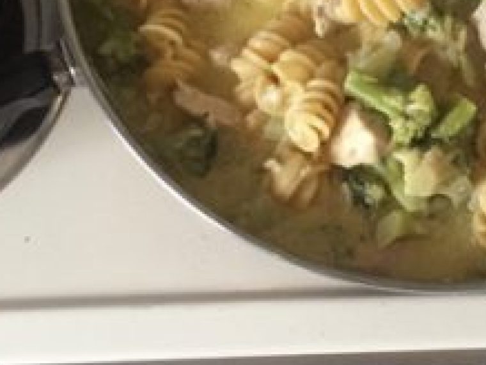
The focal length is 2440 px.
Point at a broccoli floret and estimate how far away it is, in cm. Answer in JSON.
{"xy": [395, 105], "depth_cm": 84.6}
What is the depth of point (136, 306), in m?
0.844
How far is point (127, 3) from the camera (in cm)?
86.9
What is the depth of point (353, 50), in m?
0.871
